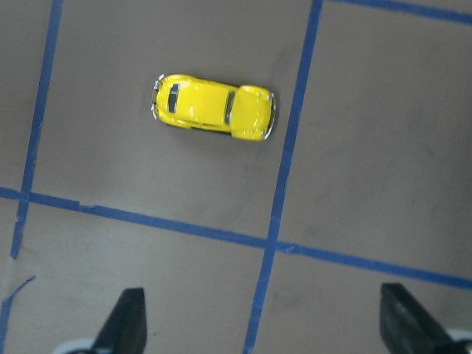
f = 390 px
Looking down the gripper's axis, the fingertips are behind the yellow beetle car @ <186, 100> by 7 inches.
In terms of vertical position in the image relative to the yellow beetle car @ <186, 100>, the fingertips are further down.
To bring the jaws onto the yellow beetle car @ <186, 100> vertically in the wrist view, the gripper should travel 3 inches up.
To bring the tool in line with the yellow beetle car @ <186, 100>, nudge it left.
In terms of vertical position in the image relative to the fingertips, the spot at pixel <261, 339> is further down.
